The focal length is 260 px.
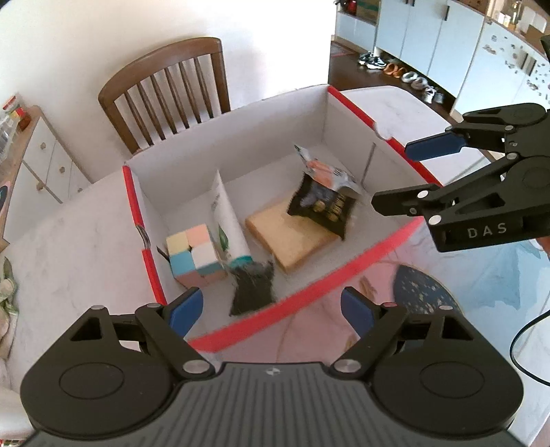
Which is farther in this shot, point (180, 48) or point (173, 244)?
point (180, 48)

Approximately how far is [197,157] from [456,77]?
6.910 feet

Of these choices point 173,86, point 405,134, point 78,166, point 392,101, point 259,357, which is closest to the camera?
point 259,357

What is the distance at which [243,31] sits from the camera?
0.772m

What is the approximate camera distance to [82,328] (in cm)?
6.7

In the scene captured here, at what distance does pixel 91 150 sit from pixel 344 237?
106.6cm

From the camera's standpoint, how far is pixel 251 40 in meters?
0.822

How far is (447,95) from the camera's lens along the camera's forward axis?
1.532 meters

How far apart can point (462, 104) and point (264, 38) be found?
1624 mm

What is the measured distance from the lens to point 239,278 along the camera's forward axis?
0.820ft

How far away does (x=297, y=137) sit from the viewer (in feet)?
1.141

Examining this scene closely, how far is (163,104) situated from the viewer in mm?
767

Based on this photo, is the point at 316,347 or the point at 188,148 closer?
the point at 316,347

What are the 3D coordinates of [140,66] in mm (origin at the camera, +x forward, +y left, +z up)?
(602, 408, 505)

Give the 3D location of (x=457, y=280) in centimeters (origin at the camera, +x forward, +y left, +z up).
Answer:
(26.6, -24.1, -6.6)

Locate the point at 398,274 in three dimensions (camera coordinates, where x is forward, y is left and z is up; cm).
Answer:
(27.7, -15.1, -5.4)

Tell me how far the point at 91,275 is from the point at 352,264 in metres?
0.331

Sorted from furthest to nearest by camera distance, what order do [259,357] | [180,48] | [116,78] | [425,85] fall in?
[425,85]
[180,48]
[116,78]
[259,357]

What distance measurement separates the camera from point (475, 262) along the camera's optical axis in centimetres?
27.5

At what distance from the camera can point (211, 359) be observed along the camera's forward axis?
0.241 m

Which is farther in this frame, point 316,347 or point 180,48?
point 180,48

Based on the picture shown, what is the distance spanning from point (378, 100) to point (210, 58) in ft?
1.961

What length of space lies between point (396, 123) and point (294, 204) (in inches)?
12.04
